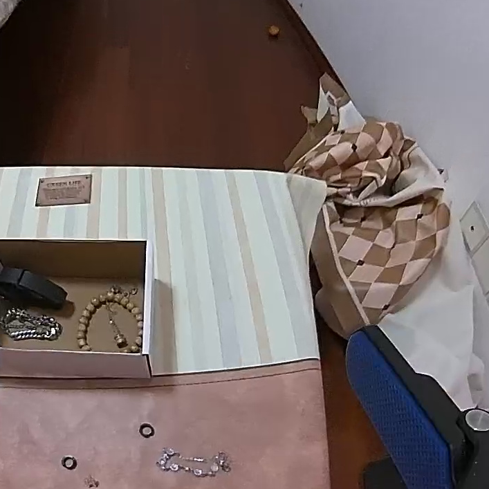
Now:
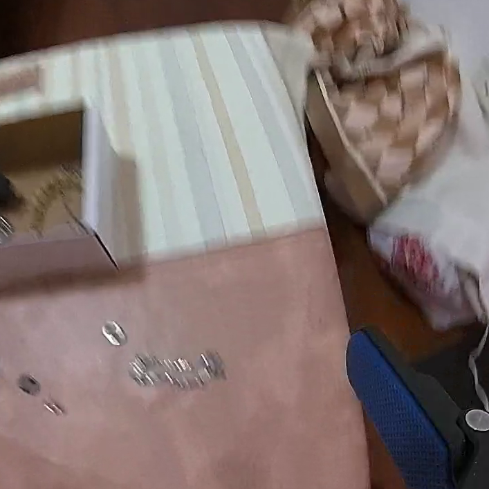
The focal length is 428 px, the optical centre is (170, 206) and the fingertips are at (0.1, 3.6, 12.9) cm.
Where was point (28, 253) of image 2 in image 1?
[81, 360]
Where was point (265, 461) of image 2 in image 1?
out of view
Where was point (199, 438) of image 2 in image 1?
out of view
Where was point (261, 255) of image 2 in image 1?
[268, 379]
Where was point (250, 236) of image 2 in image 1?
[260, 363]
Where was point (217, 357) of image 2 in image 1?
[226, 455]
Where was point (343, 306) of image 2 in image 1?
[325, 424]
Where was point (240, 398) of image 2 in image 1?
[241, 488]
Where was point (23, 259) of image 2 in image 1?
[76, 364]
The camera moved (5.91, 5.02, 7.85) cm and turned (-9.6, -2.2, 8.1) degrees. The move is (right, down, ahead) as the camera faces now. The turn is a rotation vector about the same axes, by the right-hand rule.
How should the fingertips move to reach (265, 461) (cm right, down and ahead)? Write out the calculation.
Same point in image 1: out of view, so can't triangulate
Depth by eye ~ 25.1 cm
Right of the camera ~ 6.5 cm
Down from the camera ~ 17.5 cm
Offset = (right, down, depth) - fingertips = (6.5, 17.5, 25.1) - (0.1, 3.6, 12.9) = (6.4, 13.9, 12.2) cm
Between the fingers? no
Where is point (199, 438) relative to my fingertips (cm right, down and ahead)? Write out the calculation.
Same point in image 1: out of view, so can't triangulate
Depth by eye ~ 26.5 cm
Right of the camera ~ 2.0 cm
Down from the camera ~ 16.1 cm
Offset = (right, down, depth) - fingertips = (2.0, 16.1, 26.5) - (0.1, 3.6, 12.9) = (1.9, 12.5, 13.6) cm
Between the fingers? no
